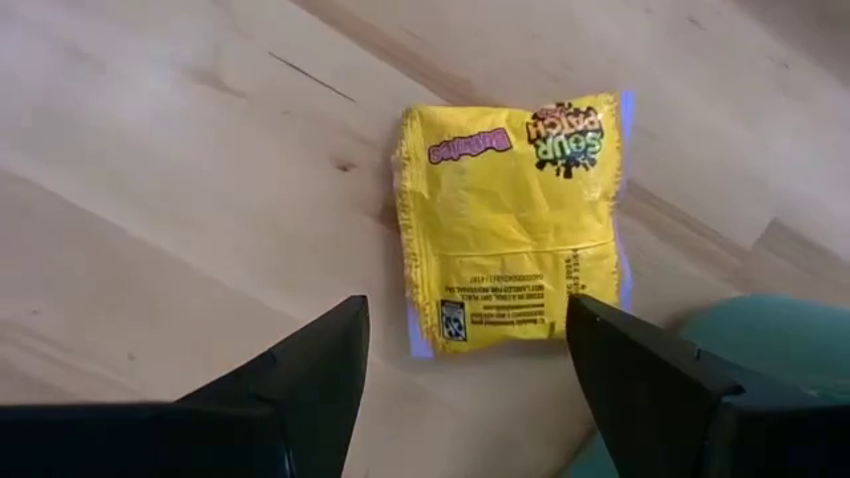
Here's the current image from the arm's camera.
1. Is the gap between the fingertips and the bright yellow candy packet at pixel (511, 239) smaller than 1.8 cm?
No.
